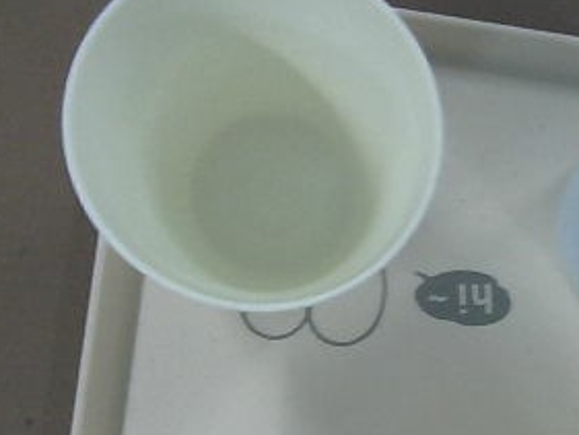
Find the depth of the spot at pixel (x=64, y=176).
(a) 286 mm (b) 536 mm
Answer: (a) 286 mm
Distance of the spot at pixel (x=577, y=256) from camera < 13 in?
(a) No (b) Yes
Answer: (b) Yes
